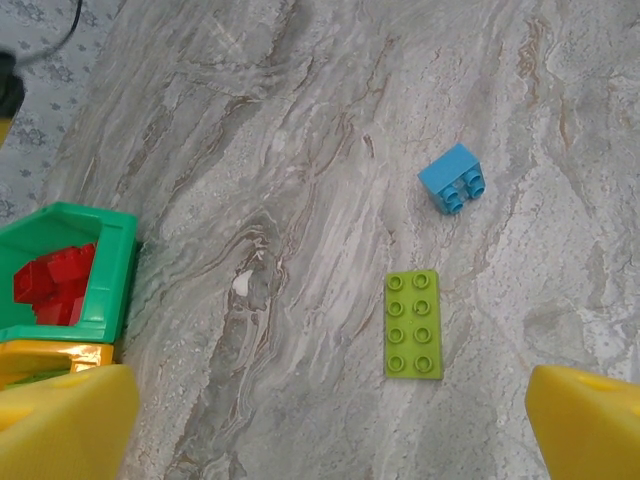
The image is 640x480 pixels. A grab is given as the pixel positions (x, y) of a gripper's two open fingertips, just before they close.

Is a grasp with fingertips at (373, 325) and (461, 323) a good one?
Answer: Yes

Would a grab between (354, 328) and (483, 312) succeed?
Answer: Yes

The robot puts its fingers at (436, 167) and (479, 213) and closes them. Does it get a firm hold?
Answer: Yes

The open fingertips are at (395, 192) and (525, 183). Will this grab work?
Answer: Yes

